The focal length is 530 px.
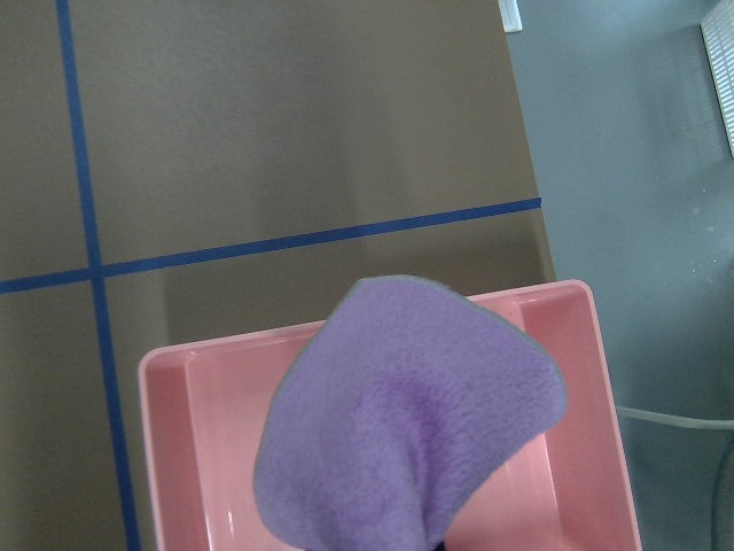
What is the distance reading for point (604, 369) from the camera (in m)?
0.384

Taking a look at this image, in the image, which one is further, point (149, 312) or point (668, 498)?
point (668, 498)

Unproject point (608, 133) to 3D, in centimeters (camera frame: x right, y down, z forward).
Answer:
(60.8, -35.5, 134.4)

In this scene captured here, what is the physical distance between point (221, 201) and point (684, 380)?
1.275 m

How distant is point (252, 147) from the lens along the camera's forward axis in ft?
1.536

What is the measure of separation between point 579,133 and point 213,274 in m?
1.158

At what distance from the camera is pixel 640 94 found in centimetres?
136.8

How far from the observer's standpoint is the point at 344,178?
478 mm

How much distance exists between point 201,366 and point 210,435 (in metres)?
0.057

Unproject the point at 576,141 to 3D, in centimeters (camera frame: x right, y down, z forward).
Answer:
(52.1, -33.1, 133.0)

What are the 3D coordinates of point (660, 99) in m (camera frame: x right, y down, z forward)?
(0.758, -0.454, 1.376)

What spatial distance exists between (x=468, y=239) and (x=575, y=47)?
3.632 ft

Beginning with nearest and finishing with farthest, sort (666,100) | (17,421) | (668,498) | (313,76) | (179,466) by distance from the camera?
(179,466) < (17,421) < (313,76) < (668,498) < (666,100)

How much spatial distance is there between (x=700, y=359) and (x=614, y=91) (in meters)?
0.708

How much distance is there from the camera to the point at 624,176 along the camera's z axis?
1.340 m

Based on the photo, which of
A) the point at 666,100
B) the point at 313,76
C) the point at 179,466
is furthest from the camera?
the point at 666,100

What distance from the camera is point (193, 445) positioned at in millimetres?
428

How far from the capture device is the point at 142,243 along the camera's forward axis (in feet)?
1.464

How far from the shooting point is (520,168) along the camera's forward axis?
0.504 meters

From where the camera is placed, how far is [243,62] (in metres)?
0.475

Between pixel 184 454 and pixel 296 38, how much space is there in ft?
1.209

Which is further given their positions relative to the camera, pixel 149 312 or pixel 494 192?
pixel 494 192

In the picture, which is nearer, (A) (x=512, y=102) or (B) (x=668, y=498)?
(A) (x=512, y=102)
